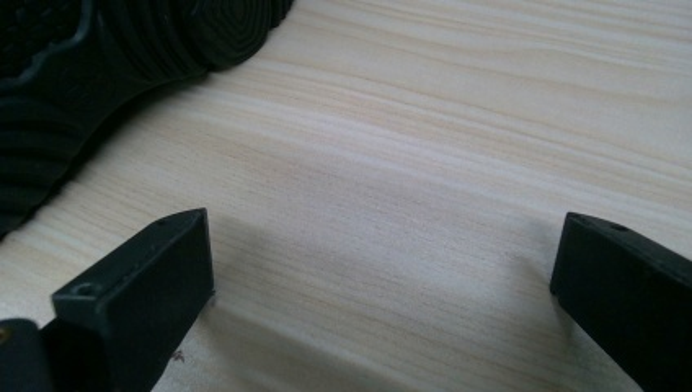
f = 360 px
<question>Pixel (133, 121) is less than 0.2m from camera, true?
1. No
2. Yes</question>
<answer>2</answer>
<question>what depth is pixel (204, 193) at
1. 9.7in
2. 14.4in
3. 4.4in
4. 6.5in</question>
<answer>3</answer>
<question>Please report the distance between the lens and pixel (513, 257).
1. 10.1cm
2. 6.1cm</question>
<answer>1</answer>
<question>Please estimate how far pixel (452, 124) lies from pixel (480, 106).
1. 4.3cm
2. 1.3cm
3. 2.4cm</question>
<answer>2</answer>
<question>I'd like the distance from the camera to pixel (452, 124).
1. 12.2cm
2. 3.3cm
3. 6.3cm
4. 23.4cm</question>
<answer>1</answer>
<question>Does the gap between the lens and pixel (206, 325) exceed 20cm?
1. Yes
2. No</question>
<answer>2</answer>
